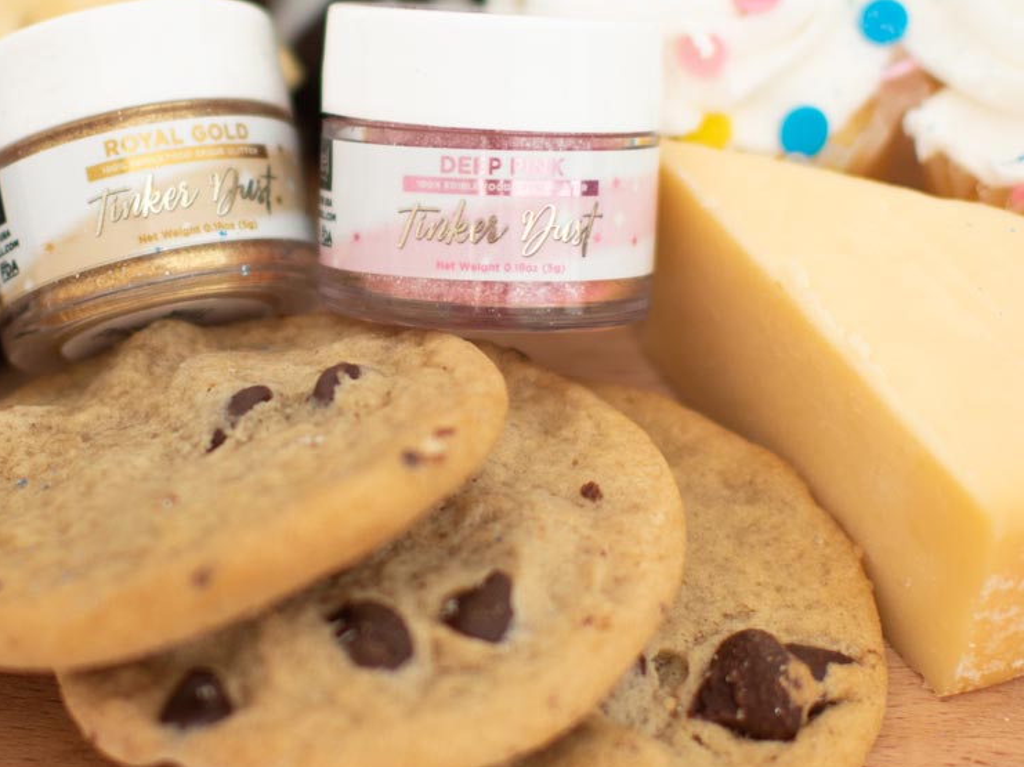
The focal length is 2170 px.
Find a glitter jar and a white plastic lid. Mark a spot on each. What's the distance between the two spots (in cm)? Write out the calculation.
Glitter jar: pixel (133, 174), depth ≈ 21.1 cm
White plastic lid: pixel (492, 69), depth ≈ 20.6 cm
Difference across the image ≈ 3.6 cm
Depth difference = 21.1 - 20.6 = 0.5 cm
Total distance = √(difference across the image² + depth difference²) = √(3.6² + 0.5²) = 3.6 cm
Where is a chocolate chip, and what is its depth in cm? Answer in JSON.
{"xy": [751, 688], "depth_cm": 18.8}
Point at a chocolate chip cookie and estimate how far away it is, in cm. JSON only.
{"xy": [172, 487], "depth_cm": 18.5}
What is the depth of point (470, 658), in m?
0.18
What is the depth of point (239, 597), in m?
0.17
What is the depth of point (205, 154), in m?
0.21
